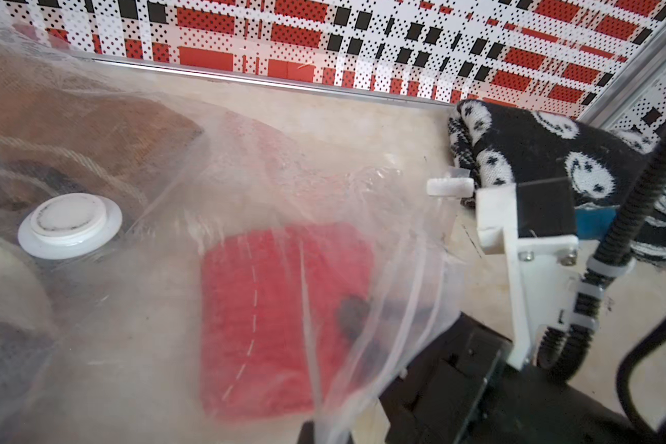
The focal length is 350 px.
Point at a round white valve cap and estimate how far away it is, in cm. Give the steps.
Position in the image: (75, 222)
Edges: (63, 195), (75, 256)
Size in pixels = sqrt((75 - 63)**2 + (256 - 195)**2) = 62 px
Physical size ~ 4.4 cm
Distance = focal length * physical size / size in pixels = 350 * 4.4 / 62 = 24.8 cm
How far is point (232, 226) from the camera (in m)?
0.300
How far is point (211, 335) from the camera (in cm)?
24.8
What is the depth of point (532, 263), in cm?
17.9
